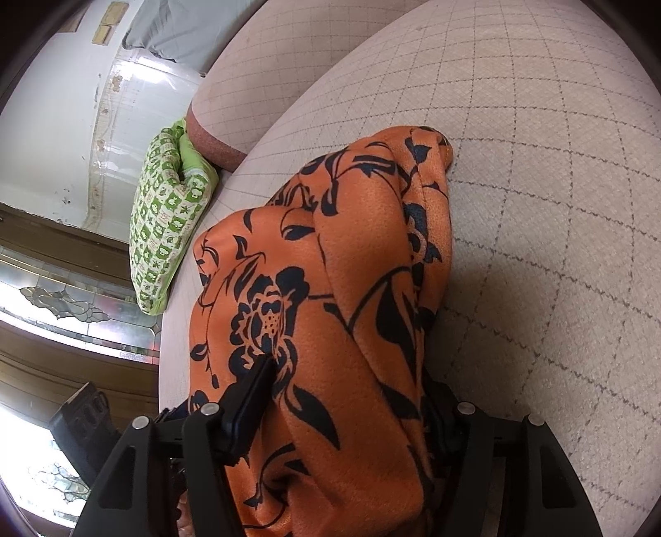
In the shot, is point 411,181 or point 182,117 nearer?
point 411,181

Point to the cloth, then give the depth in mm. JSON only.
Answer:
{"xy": [331, 269], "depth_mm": 91}

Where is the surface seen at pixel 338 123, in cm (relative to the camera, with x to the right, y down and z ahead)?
(0.3, -17.7, 22.9)

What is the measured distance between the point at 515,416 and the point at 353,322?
78 millimetres

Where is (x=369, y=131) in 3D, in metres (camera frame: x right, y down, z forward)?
(0.030, -0.137, 0.187)

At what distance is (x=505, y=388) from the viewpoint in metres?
0.081

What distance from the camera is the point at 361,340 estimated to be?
0.255 feet

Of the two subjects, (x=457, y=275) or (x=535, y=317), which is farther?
(x=457, y=275)

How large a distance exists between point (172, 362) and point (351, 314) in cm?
58.6

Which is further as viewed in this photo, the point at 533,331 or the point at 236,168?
the point at 236,168

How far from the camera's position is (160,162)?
47.6 centimetres

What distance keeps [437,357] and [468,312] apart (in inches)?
0.97

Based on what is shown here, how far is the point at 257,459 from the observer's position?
3.15 inches

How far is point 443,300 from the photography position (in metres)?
0.112

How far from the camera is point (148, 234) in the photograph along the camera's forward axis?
52.0 centimetres

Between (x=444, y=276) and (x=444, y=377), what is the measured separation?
1.82 inches

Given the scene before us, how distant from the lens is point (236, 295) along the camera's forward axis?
0.482 ft

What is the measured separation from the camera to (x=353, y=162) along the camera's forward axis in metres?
0.106
